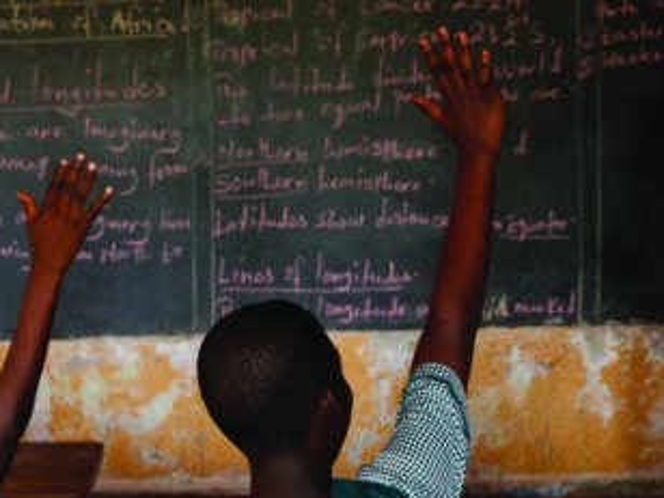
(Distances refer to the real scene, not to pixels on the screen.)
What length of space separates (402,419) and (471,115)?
16.7 inches

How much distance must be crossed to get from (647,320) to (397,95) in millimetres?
913

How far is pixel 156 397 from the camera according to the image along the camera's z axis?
169 inches

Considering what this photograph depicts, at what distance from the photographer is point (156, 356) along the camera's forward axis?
14.0 ft

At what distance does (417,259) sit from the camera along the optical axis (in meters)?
4.26

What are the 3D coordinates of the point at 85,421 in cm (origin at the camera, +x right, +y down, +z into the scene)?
(-68, 47, 428)

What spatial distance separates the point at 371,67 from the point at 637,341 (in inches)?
40.9

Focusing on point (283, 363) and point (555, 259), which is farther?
point (555, 259)

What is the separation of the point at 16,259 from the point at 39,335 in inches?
86.5

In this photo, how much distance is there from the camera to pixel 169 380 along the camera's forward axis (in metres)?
4.28

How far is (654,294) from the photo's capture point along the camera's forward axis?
14.1ft

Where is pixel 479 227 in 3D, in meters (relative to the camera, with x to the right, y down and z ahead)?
(0.20, -0.03, 2.20)

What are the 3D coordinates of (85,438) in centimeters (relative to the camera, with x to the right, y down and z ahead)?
(-68, 52, 428)

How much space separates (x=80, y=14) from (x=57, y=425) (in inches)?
44.0

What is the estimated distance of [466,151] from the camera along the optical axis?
7.13ft

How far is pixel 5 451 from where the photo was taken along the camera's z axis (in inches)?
80.6

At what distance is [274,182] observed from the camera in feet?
13.9

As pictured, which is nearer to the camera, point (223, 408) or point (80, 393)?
point (223, 408)

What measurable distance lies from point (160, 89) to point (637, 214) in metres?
1.32

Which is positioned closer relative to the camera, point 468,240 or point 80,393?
point 468,240

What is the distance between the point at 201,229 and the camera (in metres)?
4.23
